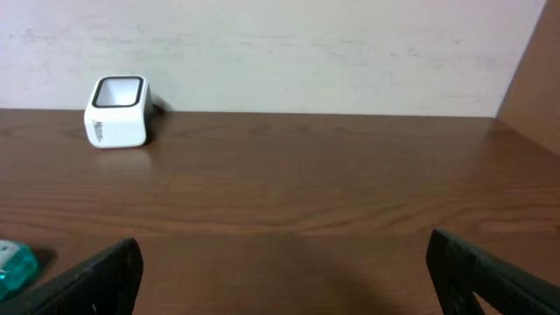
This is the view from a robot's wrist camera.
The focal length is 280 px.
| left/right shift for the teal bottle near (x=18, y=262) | 22.2 cm left |
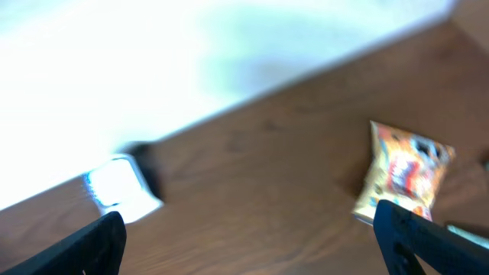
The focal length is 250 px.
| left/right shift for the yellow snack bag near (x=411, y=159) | 28.9 cm right |
